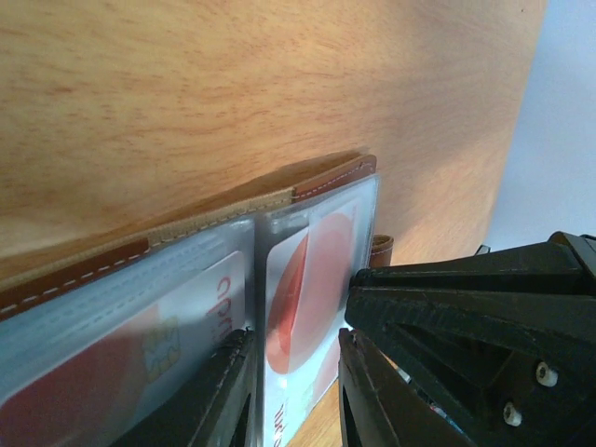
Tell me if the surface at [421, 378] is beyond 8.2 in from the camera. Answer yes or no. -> No.
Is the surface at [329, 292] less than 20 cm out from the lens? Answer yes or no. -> Yes.
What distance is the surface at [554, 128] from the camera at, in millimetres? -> 520 mm.
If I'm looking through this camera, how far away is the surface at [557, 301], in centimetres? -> 11 cm.
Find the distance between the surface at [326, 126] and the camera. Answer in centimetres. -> 12 cm.
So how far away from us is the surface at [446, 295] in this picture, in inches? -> 5 in.
